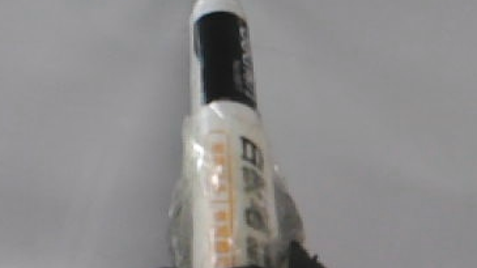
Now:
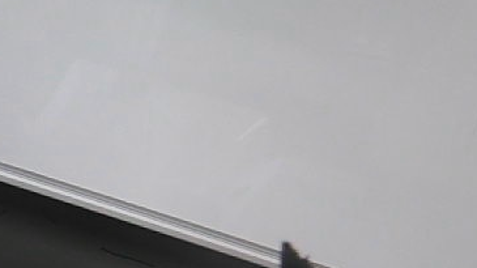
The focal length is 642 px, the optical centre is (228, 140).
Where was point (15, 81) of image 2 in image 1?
out of view
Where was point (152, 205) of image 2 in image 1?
out of view
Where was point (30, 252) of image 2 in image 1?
out of view
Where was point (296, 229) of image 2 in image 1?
out of view
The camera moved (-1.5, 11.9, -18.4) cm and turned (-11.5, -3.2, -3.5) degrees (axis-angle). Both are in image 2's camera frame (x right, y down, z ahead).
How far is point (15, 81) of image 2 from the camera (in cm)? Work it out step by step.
In image 1: out of view, so can't triangulate
Depth ≈ 48.2 cm
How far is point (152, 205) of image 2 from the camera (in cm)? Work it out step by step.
In image 1: out of view, so can't triangulate
Depth ≈ 50.9 cm
